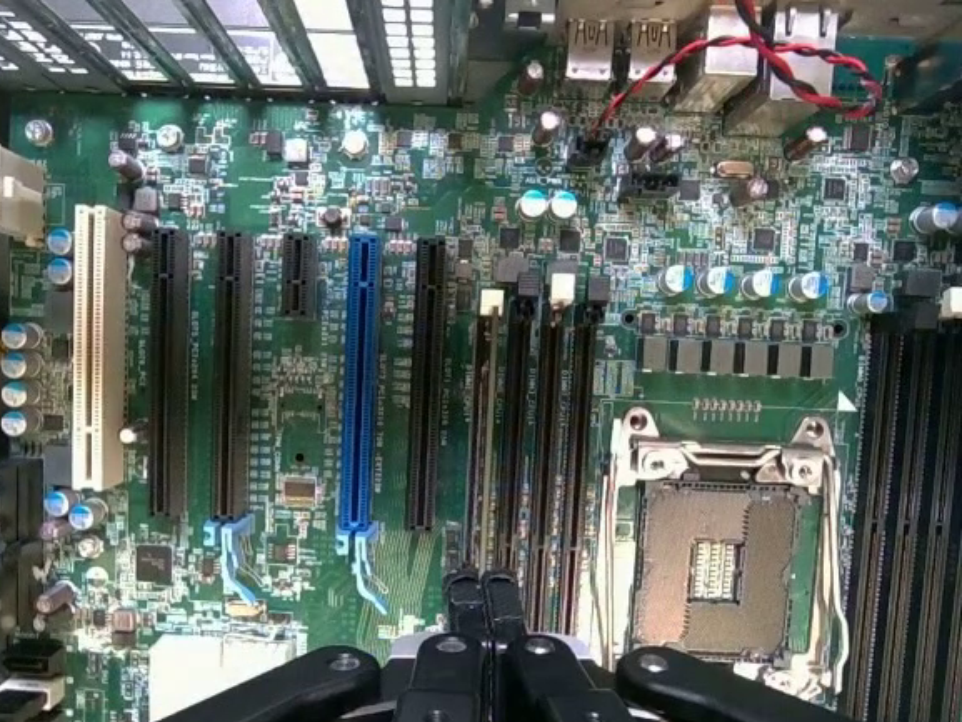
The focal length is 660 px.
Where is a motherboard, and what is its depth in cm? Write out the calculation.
Pixel: (340, 354)
Opposite edges: (3, 421), (865, 366)
Span in pixels = sqrt((865 - 3)^2 + (421 - 366)^2) = 864 px
Actual span: about 27.0 cm
Distance = focal length * actual span / span in pixels = 660 * 27.0 / 864 = 20.6 cm
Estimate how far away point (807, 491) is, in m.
0.21
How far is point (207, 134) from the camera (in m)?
0.20
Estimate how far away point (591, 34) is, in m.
0.18
